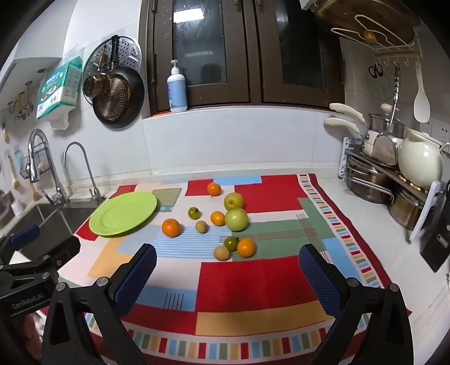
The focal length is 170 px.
The physical width of the large orange at (x=171, y=227) comes out to 0.043 m.
Between the patchwork cloth at (x=247, y=283) and the tan round fruit at (x=202, y=226), the one lying at greater depth is the tan round fruit.
From the camera's viewpoint, the farther of the dark green citrus at (x=194, y=212) and the large orange at (x=171, y=227) is the dark green citrus.
The camera sees the yellow-green apple at (x=233, y=201) at a depth of 0.415 m.
